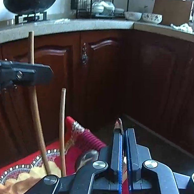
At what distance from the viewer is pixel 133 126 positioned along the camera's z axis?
119.7 centimetres

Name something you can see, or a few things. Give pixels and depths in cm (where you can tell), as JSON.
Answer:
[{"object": "wok", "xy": [30, 2], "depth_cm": 64.9}, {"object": "red patterned cloth", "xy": [17, 182], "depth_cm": 30.5}, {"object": "metal spoon", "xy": [118, 124]}]

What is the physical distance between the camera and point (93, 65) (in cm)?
89.6

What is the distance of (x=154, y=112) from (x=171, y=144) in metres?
0.27

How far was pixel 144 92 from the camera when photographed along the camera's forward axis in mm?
1039

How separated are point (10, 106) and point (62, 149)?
0.60 m

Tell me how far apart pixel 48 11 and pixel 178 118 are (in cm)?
124.1

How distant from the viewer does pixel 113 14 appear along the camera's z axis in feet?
3.93

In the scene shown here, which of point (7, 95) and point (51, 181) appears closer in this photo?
point (51, 181)

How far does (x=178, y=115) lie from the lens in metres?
0.88

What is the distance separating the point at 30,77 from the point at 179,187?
0.433 feet

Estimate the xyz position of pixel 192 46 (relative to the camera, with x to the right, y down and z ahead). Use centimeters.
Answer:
(48.8, -26.3, 67.4)

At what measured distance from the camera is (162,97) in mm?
937

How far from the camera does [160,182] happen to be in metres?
0.06

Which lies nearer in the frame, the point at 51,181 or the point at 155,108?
the point at 51,181

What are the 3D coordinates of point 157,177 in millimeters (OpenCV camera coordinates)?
(28, 40, 65)

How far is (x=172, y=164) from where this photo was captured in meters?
0.85

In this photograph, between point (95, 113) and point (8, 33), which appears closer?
point (8, 33)
